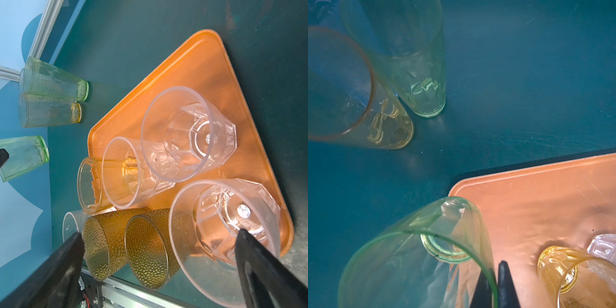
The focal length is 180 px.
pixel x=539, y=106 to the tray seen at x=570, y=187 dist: 140 mm
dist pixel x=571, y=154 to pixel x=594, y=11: 271 mm
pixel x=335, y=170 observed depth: 296 mm
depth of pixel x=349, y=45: 164 mm
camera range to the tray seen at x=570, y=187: 261 mm
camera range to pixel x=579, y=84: 297 mm
